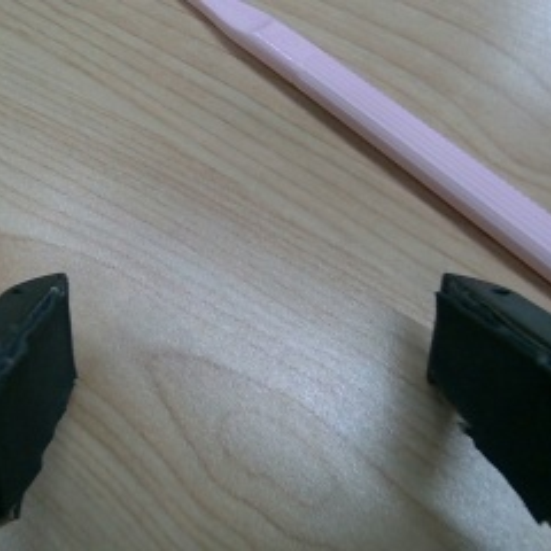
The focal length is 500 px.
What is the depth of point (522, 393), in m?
0.067
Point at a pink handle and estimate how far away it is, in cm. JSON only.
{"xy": [542, 239], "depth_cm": 11.4}
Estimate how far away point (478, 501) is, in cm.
9.4
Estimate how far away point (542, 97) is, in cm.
13.6
